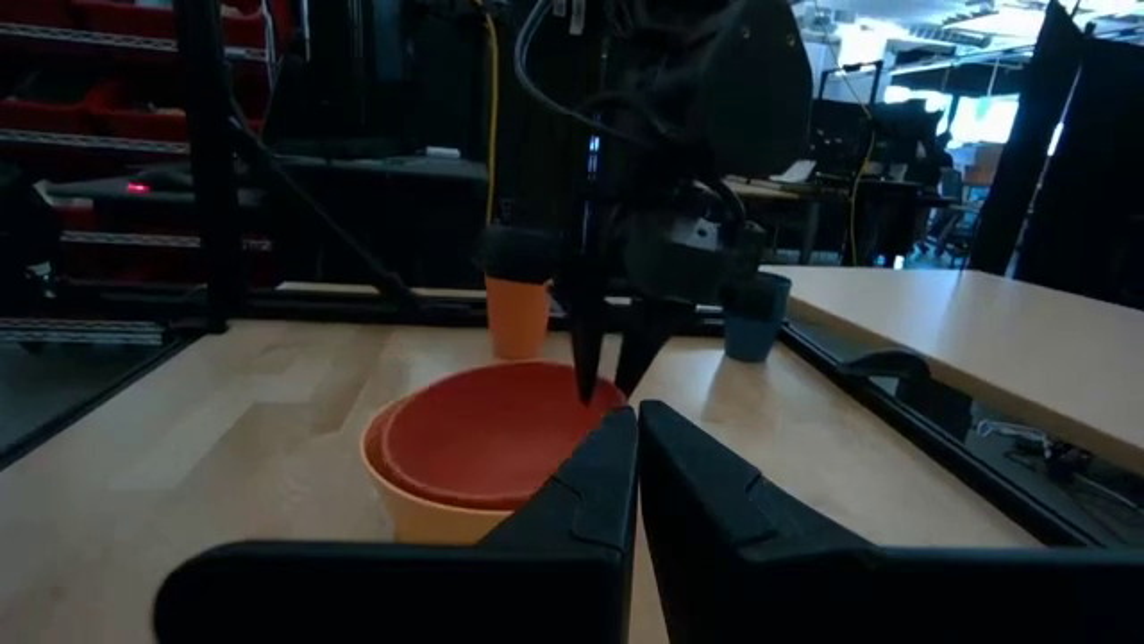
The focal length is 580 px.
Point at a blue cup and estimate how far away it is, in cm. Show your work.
Location: (757, 297)
Edge pixels: (724, 318), (783, 318)
Size in pixels = 783 − 724 = 59 px
Real size ≈ 7.0 cm
Distance = focal length × real size / size in pixels = 580 × 7.0 / 59 = 68.8 cm
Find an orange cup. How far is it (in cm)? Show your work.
Location: (519, 301)
Edge pixels: (488, 317), (547, 317)
Size in pixels = 547 − 488 = 59 px
Real size ≈ 6.7 cm
Distance = focal length × real size / size in pixels = 580 × 6.7 / 59 = 65.9 cm
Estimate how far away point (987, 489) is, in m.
0.466
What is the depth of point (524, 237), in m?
0.338
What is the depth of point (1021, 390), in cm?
68.3
